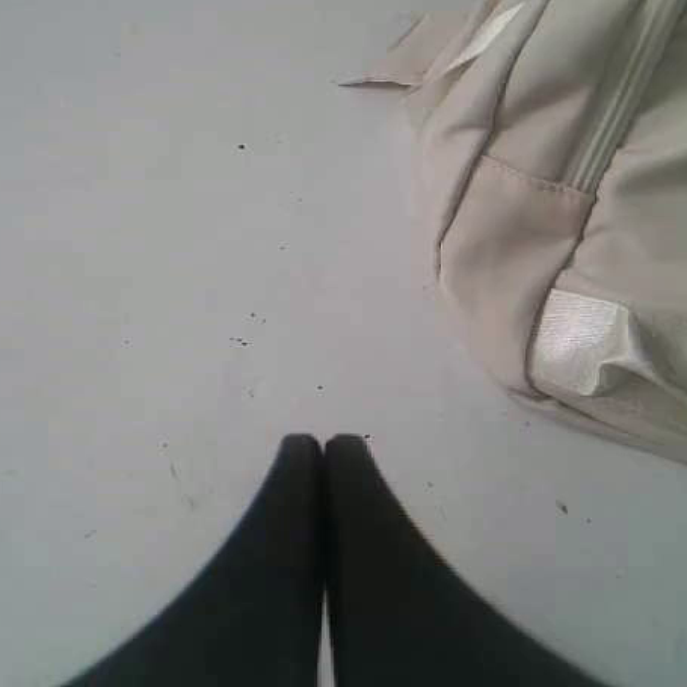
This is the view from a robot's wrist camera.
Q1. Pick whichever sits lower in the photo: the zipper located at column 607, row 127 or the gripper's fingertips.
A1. the gripper's fingertips

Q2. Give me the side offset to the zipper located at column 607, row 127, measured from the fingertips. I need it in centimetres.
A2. 9.4 centimetres to the right

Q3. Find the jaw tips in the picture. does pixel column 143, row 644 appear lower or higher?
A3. lower

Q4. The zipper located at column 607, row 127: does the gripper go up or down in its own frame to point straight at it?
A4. up

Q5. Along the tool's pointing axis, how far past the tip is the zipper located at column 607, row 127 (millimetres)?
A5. 145 millimetres

